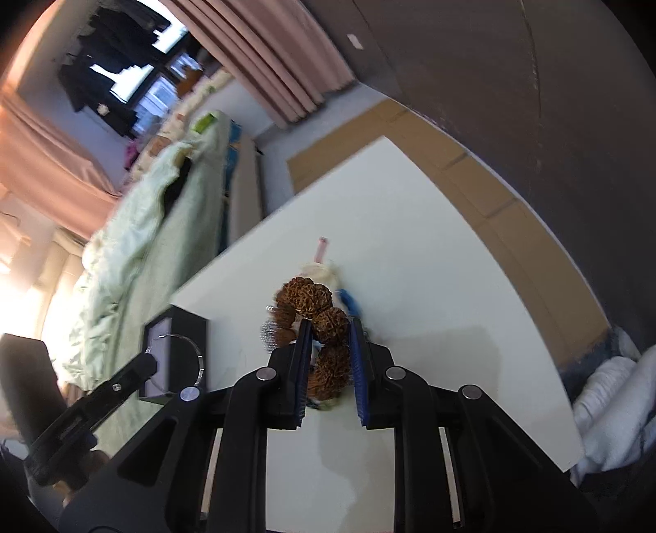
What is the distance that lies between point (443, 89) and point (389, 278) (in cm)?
77.1

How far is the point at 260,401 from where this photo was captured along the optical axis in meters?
0.07

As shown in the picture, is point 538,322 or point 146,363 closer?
point 146,363

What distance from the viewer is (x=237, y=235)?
758 millimetres

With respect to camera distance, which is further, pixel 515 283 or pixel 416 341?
pixel 515 283

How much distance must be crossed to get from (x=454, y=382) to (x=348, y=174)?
24.2 centimetres

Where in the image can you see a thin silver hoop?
(193,349)

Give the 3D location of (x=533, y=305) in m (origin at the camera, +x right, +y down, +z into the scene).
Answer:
(0.488, 0.102, 0.448)

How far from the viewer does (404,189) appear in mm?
228

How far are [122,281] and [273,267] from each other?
0.72 metres

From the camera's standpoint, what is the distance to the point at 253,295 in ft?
0.93

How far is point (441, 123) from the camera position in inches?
31.74

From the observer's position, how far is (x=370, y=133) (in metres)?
1.06

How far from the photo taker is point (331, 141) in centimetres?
120.0

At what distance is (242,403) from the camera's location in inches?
2.50

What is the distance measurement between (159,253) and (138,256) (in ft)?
0.57

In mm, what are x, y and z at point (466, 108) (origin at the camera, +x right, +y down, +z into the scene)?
(413, -465, 568)

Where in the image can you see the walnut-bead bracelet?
(328,324)

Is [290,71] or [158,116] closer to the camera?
[290,71]
